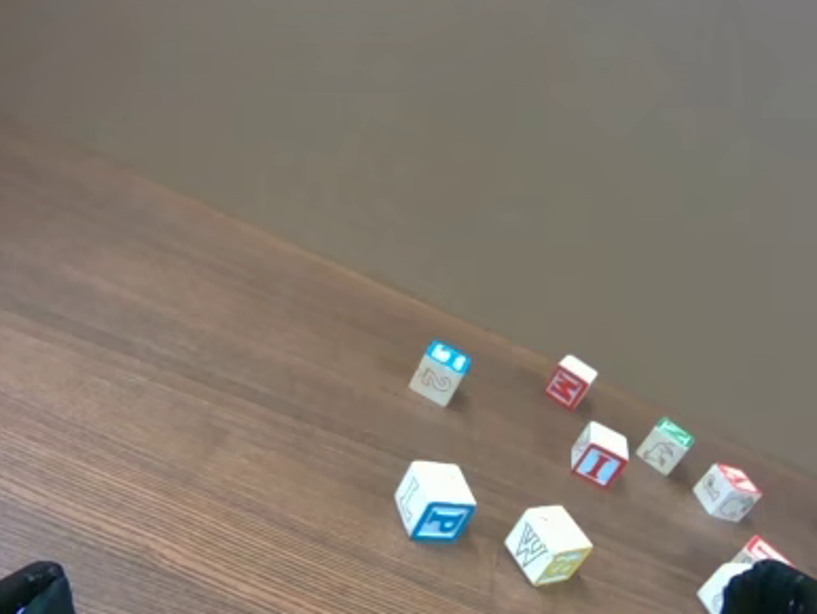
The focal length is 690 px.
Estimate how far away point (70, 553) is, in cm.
27.8
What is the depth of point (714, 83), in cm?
52.1
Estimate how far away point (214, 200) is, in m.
0.613
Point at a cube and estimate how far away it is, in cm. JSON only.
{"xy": [549, 545], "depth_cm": 36.6}
